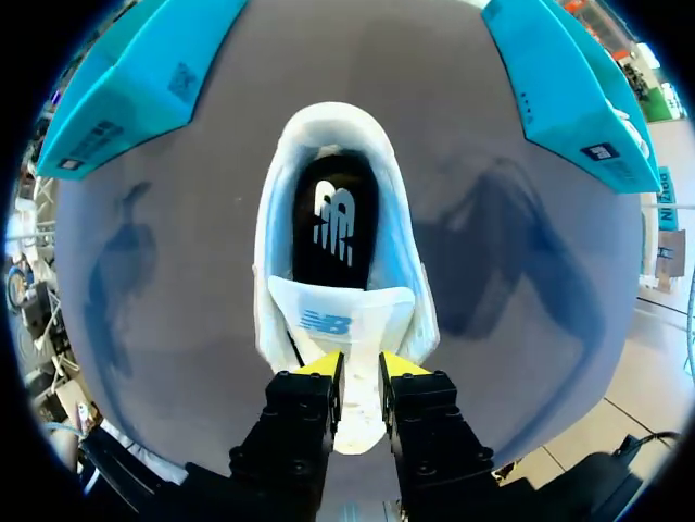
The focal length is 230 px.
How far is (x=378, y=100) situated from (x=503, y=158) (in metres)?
0.152

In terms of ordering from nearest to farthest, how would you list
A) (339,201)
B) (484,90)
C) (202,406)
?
(339,201) → (484,90) → (202,406)

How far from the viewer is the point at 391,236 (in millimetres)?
129

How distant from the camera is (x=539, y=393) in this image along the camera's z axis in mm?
265

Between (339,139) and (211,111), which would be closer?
(339,139)

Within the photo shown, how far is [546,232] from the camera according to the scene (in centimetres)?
22.1

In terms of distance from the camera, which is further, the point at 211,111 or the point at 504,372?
the point at 504,372

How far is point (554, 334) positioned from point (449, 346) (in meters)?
0.200

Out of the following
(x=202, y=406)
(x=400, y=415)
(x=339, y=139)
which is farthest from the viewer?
(x=202, y=406)

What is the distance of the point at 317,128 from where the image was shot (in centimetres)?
8.6

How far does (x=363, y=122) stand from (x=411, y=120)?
14.6cm

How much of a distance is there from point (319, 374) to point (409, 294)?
5.4 cm

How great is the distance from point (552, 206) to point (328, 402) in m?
0.327

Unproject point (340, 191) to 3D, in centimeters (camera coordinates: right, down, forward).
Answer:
(-1.5, -5.2, 15.0)

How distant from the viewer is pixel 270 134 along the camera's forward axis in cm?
18.1

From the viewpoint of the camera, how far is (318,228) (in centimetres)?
15.7

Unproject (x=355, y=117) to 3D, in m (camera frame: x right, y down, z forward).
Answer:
(-0.003, -0.063, 0.082)

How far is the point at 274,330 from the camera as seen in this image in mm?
109

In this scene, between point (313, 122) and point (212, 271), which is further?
point (212, 271)

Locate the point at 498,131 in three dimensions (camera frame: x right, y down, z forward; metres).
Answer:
(0.160, -0.160, 0.199)

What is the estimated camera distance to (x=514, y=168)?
0.206 meters

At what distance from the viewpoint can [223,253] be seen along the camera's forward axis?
0.193 meters
